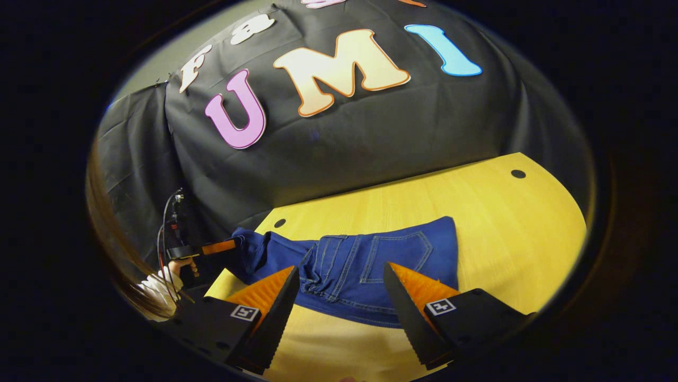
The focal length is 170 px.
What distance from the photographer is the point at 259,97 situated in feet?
1.45

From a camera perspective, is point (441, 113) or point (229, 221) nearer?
point (441, 113)

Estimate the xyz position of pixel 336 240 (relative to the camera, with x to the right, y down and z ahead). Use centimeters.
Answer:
(-0.4, 9.6, 31.5)

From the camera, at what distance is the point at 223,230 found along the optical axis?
849 mm

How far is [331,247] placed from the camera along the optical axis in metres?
0.30

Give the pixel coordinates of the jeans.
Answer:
(365, 270)

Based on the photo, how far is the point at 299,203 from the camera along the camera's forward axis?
680mm

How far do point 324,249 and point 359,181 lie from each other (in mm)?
320

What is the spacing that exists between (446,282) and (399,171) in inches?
15.60

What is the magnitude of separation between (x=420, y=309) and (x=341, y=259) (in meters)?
0.22

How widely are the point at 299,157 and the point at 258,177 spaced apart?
0.672 ft

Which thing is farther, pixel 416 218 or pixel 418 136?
pixel 418 136

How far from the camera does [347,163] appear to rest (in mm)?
530

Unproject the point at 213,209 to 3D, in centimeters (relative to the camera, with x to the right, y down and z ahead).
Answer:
(-68.6, 8.4, 76.2)

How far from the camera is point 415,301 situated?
0.08 metres

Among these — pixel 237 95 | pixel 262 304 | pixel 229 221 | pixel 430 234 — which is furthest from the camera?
pixel 229 221

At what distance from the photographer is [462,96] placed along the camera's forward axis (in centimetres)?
31.8
